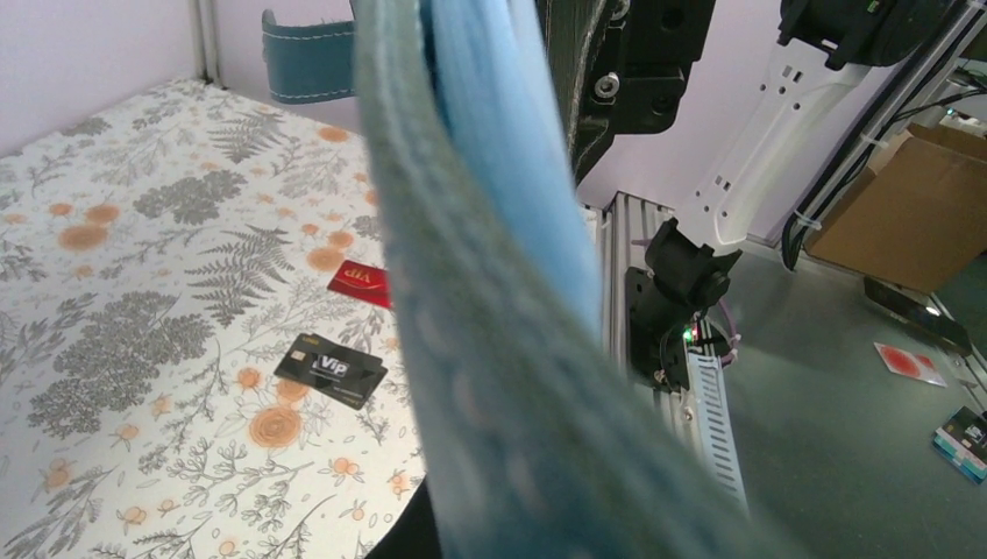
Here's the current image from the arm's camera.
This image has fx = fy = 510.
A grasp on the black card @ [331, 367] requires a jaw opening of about 49 millimeters.
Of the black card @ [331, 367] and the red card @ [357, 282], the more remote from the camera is the red card.
